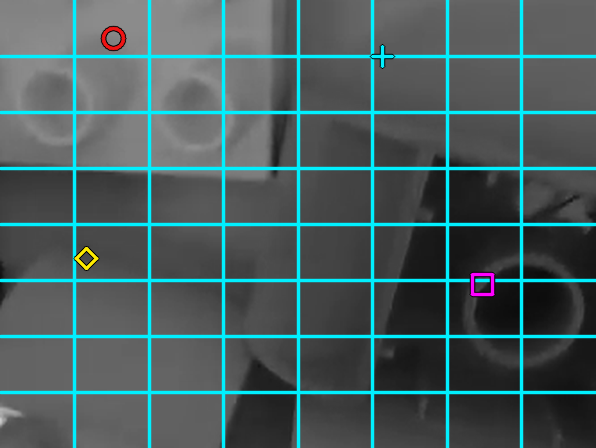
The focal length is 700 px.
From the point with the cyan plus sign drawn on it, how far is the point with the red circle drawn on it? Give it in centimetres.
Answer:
3.3 cm
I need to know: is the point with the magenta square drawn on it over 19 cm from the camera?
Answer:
No
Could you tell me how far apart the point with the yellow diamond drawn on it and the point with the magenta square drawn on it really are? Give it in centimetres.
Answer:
5.6 cm
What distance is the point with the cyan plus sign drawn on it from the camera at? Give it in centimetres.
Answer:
9.4 cm
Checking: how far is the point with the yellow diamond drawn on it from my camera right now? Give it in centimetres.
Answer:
10.1 cm
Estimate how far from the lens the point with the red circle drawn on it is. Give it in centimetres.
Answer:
8.8 cm
